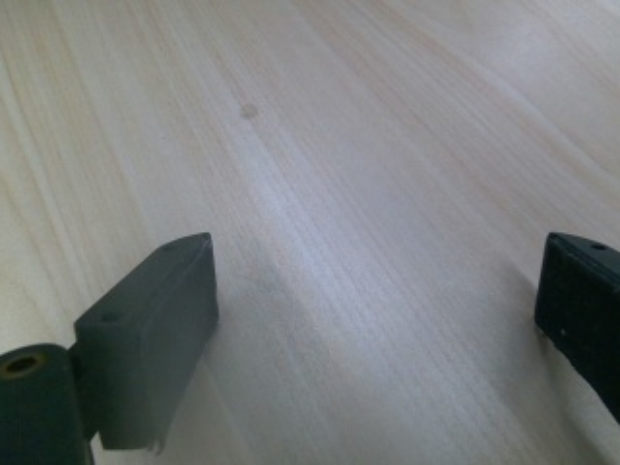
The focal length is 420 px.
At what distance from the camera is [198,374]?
10.0cm

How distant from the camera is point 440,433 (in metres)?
0.090

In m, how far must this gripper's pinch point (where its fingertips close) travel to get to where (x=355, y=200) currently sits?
0.018

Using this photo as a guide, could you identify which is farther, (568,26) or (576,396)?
(568,26)

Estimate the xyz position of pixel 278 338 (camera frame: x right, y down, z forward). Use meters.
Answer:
(-0.008, 0.026, 0.103)

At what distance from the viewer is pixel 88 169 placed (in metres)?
0.133

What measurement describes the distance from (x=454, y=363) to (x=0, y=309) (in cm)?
11.4

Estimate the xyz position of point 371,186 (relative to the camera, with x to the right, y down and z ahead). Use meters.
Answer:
(0.018, -0.013, 0.122)

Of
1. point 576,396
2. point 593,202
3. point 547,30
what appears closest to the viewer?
point 576,396

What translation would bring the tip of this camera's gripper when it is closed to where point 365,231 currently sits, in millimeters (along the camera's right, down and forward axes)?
(-2, -7, 4)

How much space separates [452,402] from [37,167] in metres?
0.136

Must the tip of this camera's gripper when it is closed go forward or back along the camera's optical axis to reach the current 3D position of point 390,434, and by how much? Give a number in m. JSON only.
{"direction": "back", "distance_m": 0.021}

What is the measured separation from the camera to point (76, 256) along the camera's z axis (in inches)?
4.67

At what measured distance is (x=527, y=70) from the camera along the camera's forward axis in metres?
0.140

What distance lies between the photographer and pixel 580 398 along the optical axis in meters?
0.090

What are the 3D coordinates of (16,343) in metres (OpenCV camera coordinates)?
(-0.071, 0.027, 0.108)

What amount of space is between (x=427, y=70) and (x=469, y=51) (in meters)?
0.019

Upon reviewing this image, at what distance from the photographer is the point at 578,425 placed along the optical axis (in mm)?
87

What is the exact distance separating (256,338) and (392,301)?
3.5 cm

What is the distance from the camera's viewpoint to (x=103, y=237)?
0.396 ft

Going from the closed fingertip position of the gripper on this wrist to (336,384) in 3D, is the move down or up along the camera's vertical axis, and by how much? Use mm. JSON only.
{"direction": "down", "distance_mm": 29}

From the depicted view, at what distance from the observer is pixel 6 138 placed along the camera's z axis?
0.142 m

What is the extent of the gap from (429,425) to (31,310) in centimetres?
10.1

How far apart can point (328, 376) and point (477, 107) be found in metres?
0.097

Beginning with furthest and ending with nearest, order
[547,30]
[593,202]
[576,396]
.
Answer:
[547,30] > [593,202] > [576,396]

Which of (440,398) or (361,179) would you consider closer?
(440,398)

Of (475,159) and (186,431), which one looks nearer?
(186,431)
